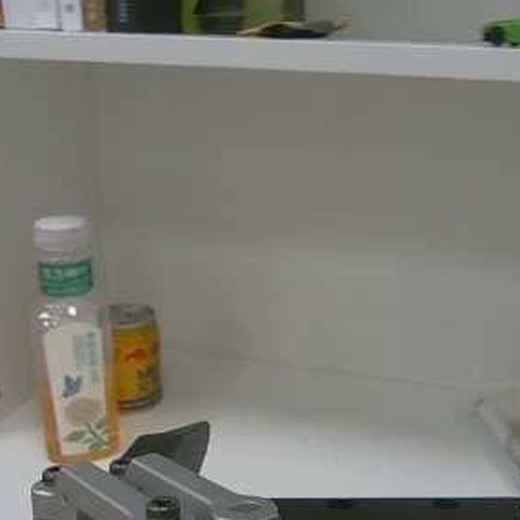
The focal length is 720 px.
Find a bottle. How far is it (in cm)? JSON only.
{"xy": [73, 348], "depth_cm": 56.5}
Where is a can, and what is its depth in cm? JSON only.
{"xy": [133, 320], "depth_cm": 66.0}
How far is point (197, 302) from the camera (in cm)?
79.2
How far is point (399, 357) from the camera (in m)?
0.751
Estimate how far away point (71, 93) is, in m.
0.710
